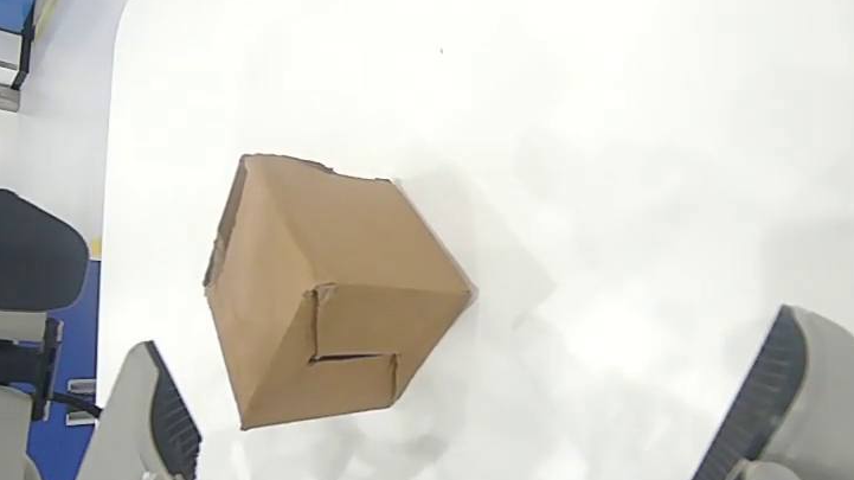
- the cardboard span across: 11 centimetres.
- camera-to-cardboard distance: 20 centimetres.
